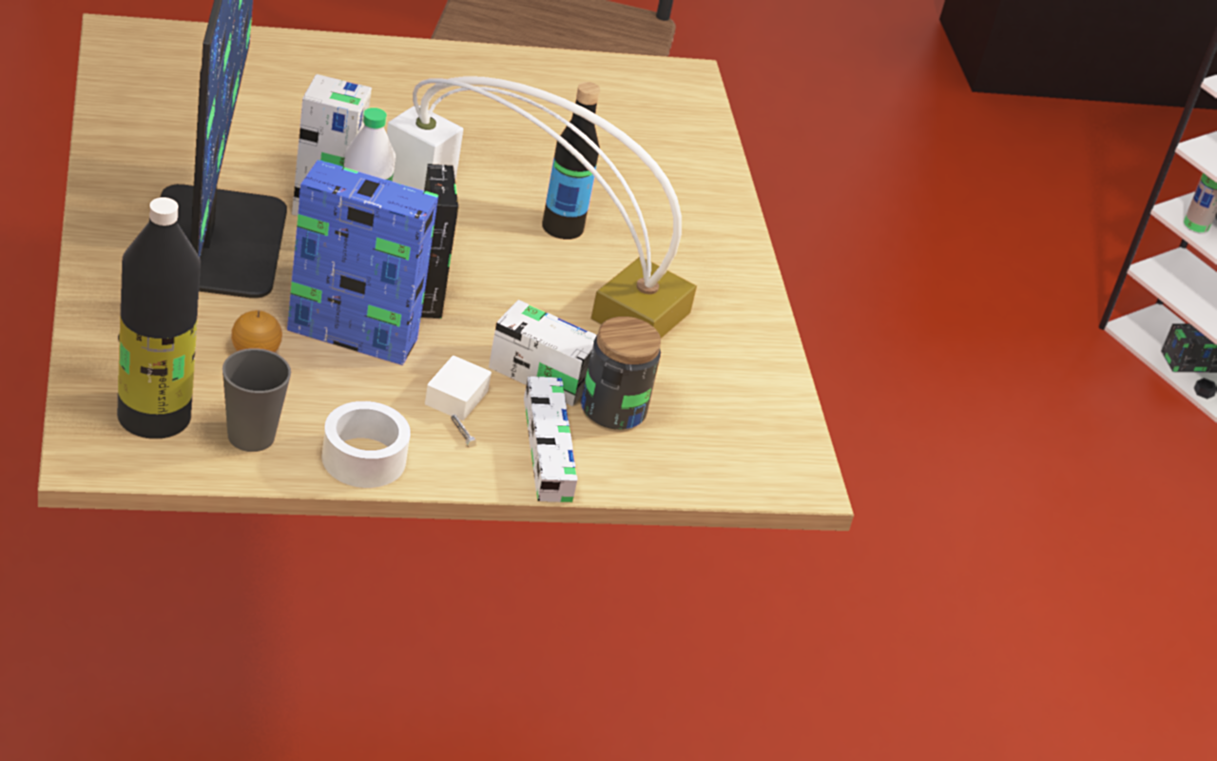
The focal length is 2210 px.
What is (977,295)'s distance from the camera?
4.609 metres

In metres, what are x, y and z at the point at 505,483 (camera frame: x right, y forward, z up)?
(-0.125, 2.668, -0.125)

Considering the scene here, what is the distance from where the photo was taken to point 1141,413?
14.413ft

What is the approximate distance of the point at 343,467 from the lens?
8.556 ft

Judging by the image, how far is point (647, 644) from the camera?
12.089 feet

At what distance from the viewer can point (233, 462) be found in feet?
8.589

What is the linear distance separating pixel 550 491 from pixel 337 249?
40.3 centimetres

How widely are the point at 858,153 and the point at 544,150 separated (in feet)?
6.070

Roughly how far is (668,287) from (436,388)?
0.383 metres

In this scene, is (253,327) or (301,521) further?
(301,521)

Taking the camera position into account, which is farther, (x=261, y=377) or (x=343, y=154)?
(x=343, y=154)

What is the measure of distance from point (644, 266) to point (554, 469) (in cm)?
38.5

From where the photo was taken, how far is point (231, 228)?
294.7cm

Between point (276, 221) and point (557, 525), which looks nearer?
point (276, 221)

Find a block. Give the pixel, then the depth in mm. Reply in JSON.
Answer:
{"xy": [457, 388], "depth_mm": 2738}

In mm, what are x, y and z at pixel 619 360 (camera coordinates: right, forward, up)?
(13, 2706, 24)

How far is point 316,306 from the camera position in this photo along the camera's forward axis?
109.57 inches

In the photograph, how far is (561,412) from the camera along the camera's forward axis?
2728 millimetres
